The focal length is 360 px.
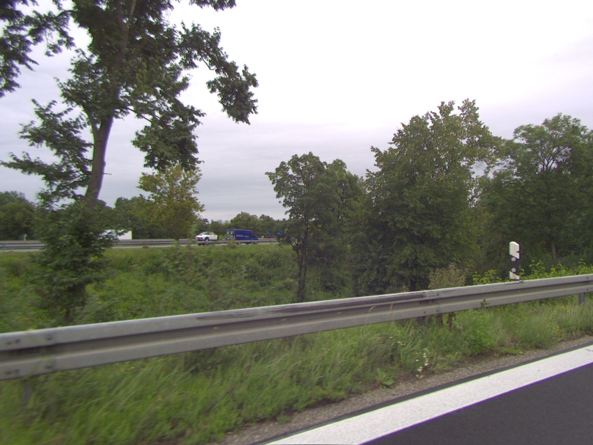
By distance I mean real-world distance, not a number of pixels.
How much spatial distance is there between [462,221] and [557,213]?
17.6 m

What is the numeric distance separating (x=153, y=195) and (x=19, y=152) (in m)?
30.1

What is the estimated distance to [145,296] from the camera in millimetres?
30545

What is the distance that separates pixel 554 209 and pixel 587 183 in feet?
39.4

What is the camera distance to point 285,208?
3633 cm

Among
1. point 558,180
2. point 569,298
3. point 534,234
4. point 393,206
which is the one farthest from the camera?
point 534,234

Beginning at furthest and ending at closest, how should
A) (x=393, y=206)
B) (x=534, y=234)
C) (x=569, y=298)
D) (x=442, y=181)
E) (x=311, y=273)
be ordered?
(x=311, y=273) → (x=534, y=234) → (x=393, y=206) → (x=442, y=181) → (x=569, y=298)

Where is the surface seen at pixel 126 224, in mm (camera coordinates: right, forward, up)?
(-4154, 9121, -52)

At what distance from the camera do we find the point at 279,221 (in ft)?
107

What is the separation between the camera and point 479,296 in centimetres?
509

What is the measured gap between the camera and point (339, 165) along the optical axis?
45.8 m

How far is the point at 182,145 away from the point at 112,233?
2604 mm

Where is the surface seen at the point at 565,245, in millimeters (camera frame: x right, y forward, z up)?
(42960, 56362, -3532)

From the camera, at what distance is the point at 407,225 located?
1956 centimetres

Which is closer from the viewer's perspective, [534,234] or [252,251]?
[534,234]

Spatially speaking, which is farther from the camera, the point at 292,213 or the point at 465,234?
the point at 292,213

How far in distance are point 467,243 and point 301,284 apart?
19414 millimetres

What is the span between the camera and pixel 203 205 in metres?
39.0

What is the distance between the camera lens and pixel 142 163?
8.77m

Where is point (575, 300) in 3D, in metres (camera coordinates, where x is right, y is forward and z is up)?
(4.83, 6.11, -1.31)

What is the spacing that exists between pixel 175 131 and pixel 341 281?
41988 millimetres

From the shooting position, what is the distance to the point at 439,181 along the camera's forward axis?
62.8ft

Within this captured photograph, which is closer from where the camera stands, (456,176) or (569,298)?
(569,298)
